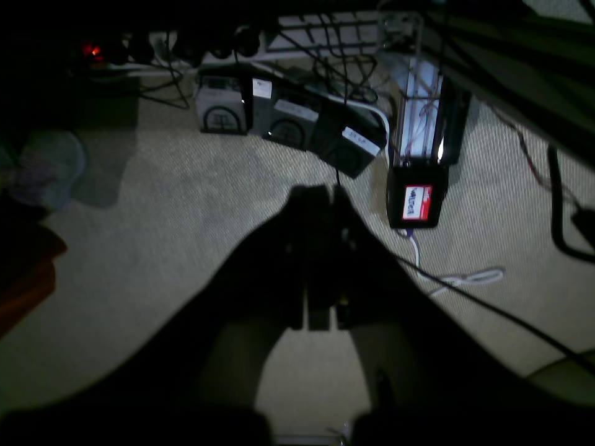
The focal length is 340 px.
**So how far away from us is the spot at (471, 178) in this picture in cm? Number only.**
58.9

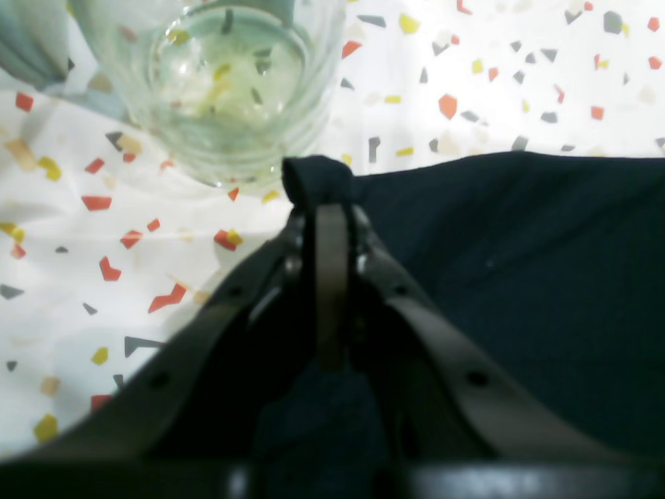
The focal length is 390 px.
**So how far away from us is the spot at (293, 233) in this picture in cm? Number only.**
10.6

